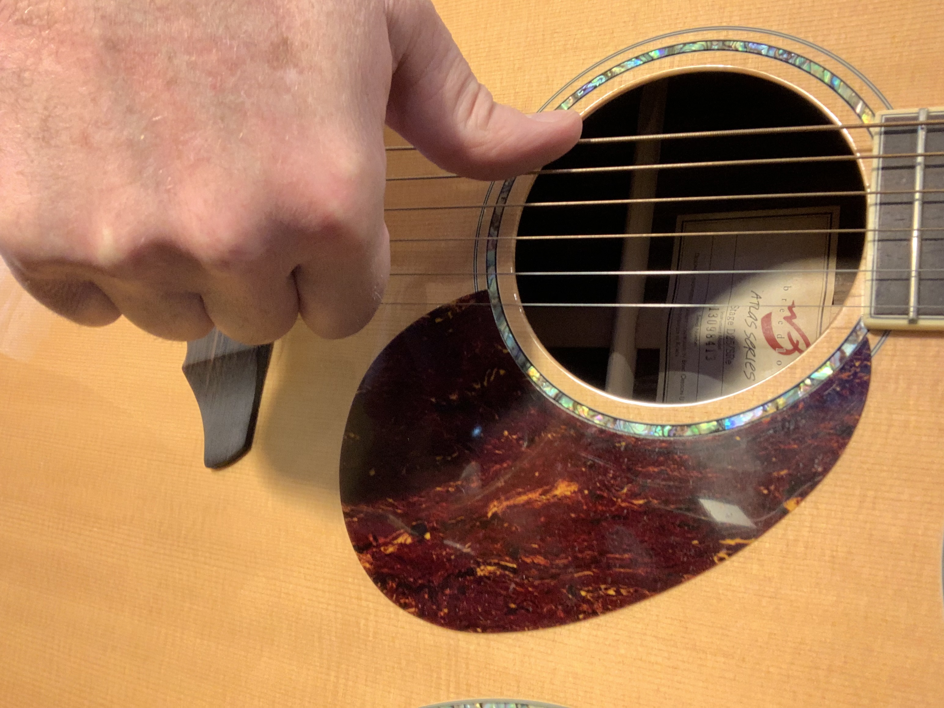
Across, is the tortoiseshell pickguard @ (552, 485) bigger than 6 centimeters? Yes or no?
Yes
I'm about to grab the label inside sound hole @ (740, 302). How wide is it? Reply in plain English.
Approximately 6.3 centimeters.
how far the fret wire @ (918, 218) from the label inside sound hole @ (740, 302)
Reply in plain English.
Somewhere around 8.4 centimeters.
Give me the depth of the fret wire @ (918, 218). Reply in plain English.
I'd estimate 19.4 centimeters.
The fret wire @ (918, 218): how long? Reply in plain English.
Somewhere around 5.6 centimeters.
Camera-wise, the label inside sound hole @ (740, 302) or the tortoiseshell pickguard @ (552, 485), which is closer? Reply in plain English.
Looks like the tortoiseshell pickguard.
